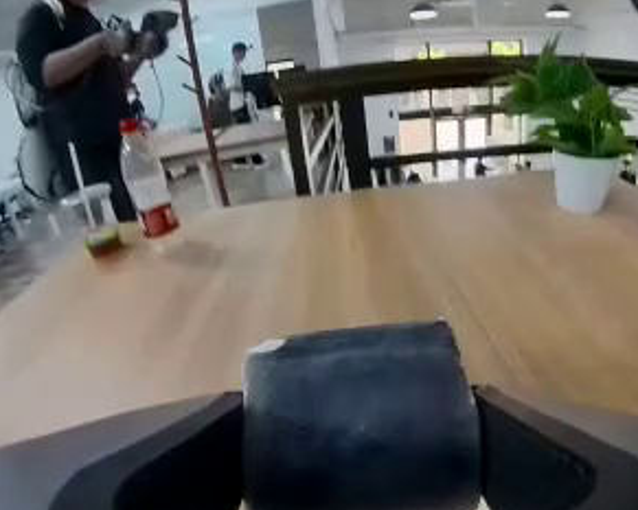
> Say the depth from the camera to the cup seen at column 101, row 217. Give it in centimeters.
57.7 centimeters
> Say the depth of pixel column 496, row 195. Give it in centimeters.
54.5 centimeters
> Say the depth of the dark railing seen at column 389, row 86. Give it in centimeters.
68.7 centimeters
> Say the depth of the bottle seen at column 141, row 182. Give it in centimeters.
48.1 centimeters
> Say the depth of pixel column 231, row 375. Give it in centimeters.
28.5 centimeters
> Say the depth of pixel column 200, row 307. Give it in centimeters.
38.5 centimeters
